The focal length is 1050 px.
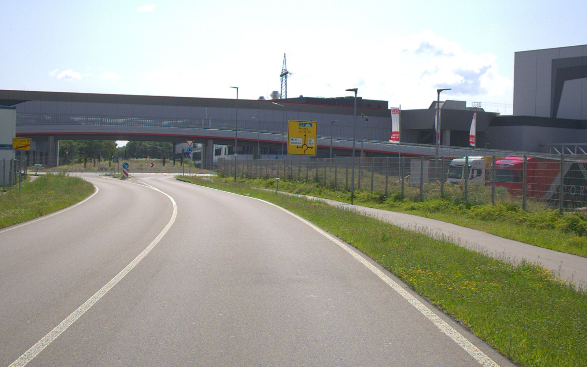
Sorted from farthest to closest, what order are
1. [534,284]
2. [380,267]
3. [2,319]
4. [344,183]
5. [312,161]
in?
[312,161], [344,183], [380,267], [534,284], [2,319]

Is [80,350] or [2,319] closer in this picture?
[80,350]

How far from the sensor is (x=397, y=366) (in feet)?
26.4

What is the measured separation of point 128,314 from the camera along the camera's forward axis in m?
10.8

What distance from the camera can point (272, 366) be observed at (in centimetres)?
792

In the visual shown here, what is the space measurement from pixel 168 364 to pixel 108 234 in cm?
1497

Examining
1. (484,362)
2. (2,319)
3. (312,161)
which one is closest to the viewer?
(484,362)

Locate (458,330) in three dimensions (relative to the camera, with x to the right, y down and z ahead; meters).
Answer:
(1.57, 1.40, 9.83)

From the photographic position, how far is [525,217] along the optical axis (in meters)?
29.4

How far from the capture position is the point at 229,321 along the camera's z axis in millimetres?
10182

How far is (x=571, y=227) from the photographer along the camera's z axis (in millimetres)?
25802

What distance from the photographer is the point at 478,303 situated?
11.6m

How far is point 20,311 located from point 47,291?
6.08ft

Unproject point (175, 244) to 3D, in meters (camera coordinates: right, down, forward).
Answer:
(-2.20, 1.22, 19.85)

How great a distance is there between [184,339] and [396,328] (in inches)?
79.2

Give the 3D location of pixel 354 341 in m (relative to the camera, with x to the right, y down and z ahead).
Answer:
(0.55, 1.40, 9.16)

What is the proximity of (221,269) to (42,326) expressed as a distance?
5.49 metres

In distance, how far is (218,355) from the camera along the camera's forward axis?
28.0 feet

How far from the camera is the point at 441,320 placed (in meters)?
10.4

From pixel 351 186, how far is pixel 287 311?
142 ft

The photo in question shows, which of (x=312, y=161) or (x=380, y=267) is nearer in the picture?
(x=380, y=267)

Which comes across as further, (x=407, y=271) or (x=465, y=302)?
(x=407, y=271)

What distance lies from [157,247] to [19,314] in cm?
840
